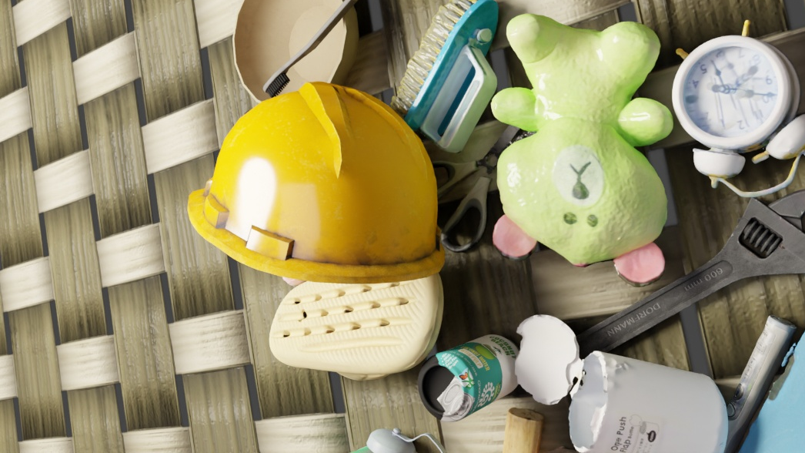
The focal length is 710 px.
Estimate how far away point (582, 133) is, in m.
0.508
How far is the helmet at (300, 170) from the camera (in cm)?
60.2
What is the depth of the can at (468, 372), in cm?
59.8
